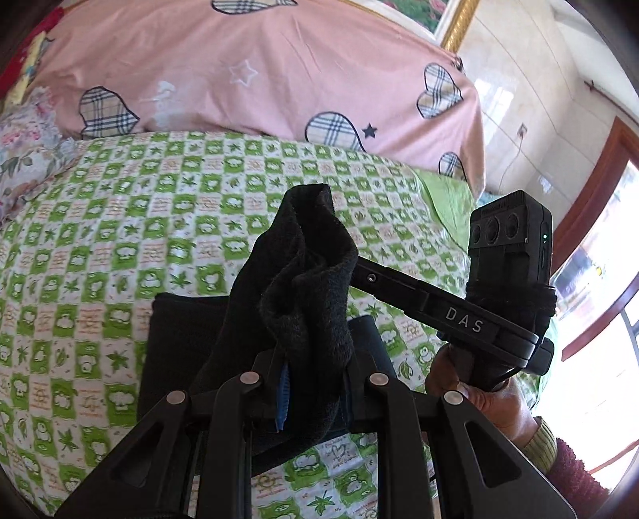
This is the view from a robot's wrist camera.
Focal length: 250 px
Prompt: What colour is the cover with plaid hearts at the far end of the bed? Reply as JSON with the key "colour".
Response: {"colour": "pink"}

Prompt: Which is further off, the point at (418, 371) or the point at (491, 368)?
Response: point at (418, 371)

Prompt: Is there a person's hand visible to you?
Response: Yes, on the right.

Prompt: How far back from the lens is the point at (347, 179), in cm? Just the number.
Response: 51.8

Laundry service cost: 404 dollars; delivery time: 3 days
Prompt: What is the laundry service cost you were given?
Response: 404 dollars

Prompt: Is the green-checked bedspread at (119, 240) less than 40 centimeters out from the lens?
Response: yes

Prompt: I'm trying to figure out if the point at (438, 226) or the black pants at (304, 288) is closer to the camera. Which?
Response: black pants at (304, 288)

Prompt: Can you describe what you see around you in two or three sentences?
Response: I'm looking over a bed with a green-and-white checked sheet and a pink cover with plaid hearts at the far end. My gripper is at a piece of dark cloth in the middle of the bed. On the right, a person's hand is holding another black gripper device marked DAS, which is also at the cloth.

